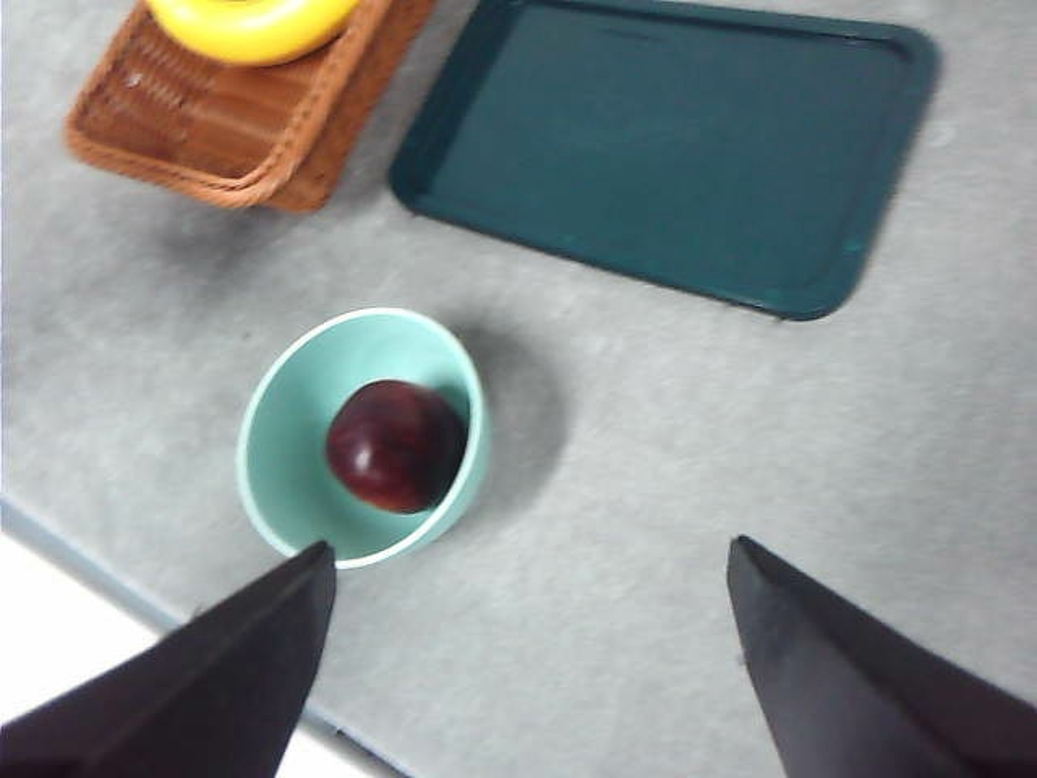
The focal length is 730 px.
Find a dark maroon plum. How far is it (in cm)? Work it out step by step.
Position in the image: (394, 446)
Edge pixels: (367, 501), (423, 388)
Size in the image = sqrt((423 - 367)^2 + (501 - 388)^2) = 126 px
Real size: about 5.6 cm
Distance from the camera = focal length * real size / size in the image = 730 * 5.6 / 126 = 32.4 cm
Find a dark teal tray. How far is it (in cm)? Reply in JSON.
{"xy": [704, 149], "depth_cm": 37.8}
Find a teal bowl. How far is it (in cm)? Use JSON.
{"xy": [297, 503], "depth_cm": 32.6}
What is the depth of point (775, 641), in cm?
10.2
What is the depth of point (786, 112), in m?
0.370
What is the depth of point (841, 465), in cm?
31.0
